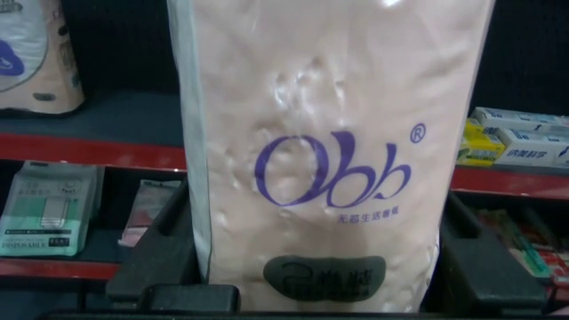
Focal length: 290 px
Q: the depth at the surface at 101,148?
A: Roughly 42.8cm from the viewpoint.
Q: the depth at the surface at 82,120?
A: Roughly 45.5cm from the viewpoint.
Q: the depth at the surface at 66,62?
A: Roughly 42.8cm from the viewpoint.
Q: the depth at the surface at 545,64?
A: Roughly 54.9cm from the viewpoint.
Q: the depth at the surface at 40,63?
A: Roughly 41.1cm from the viewpoint.
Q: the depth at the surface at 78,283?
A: Roughly 99.2cm from the viewpoint.
